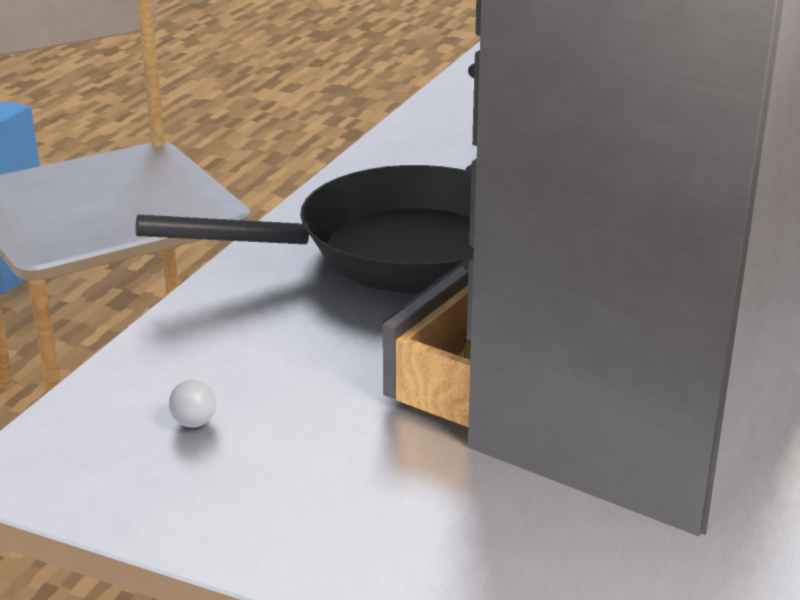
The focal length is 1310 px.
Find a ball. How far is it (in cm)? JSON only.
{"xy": [192, 403], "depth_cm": 107.3}
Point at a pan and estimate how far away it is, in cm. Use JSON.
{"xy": [362, 225], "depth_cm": 142.4}
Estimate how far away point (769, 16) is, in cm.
78.1
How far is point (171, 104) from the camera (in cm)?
414.9
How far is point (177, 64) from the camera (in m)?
4.482
